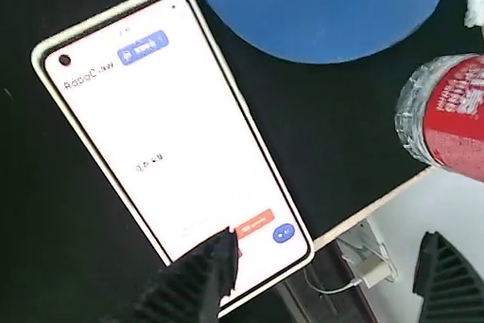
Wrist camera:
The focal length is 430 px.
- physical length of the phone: 16.5 centimeters
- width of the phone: 7.9 centimeters
